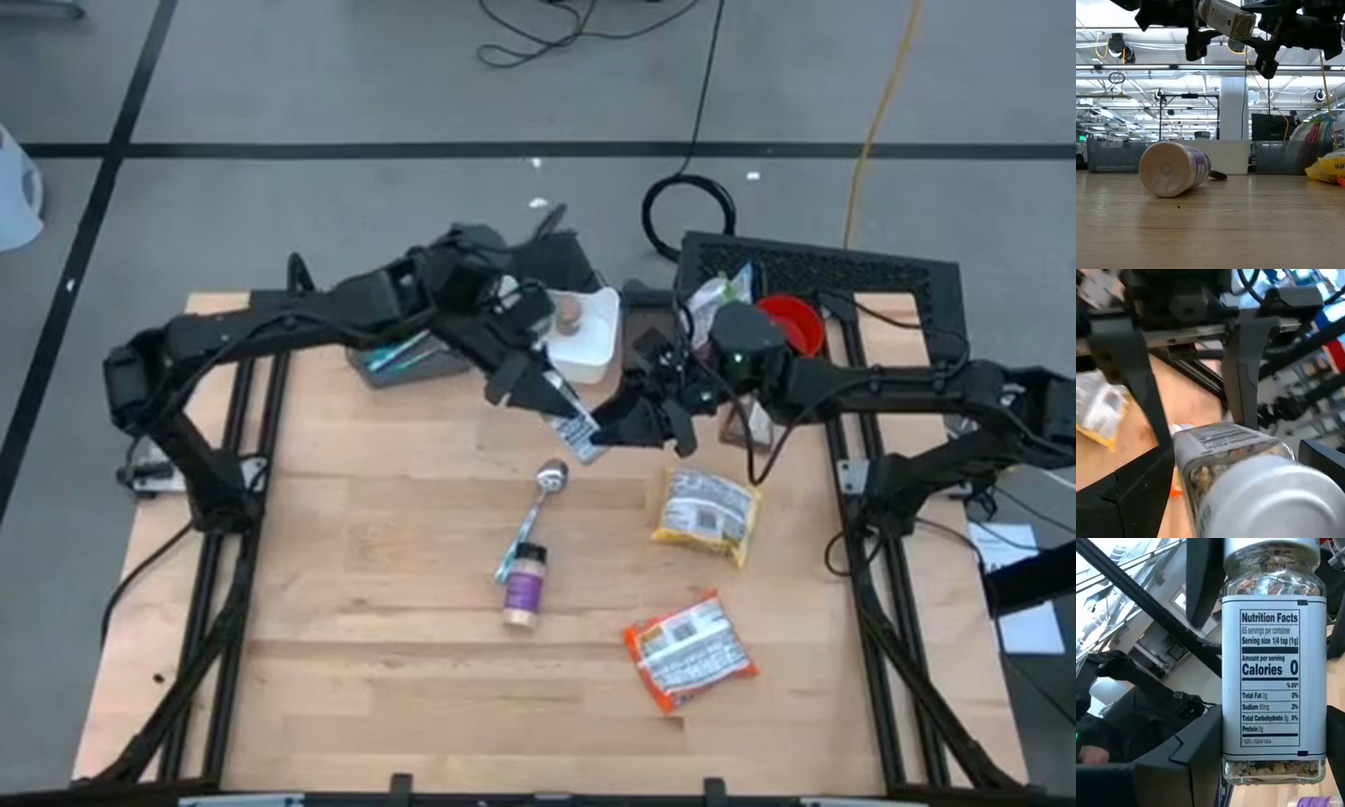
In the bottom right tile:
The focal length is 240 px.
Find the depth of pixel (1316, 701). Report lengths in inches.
3.3 inches
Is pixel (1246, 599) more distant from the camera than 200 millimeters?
no
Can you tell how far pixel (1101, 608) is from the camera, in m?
4.685 meters
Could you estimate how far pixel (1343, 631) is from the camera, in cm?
8.5 centimeters
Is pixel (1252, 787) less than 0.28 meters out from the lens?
no
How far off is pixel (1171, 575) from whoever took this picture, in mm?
5014 millimeters
